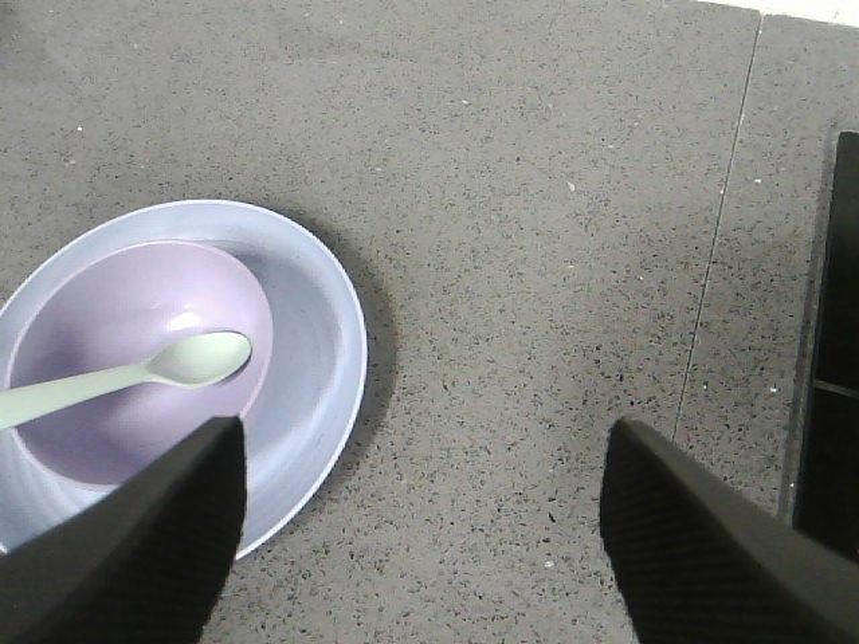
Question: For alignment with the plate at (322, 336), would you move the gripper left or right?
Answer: left

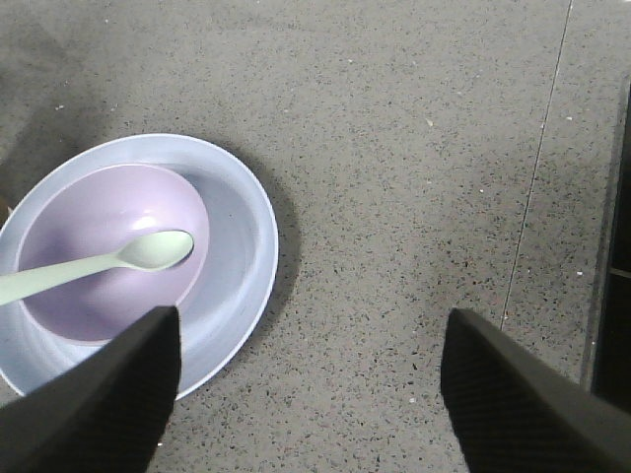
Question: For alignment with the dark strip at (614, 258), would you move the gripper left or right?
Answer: right

